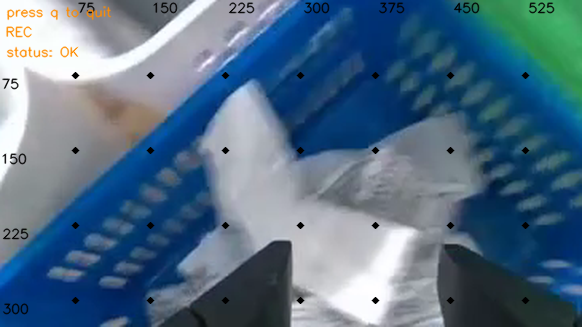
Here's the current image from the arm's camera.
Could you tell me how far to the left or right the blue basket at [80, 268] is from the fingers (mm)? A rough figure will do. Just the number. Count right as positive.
-83
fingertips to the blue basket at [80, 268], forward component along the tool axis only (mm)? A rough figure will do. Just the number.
40
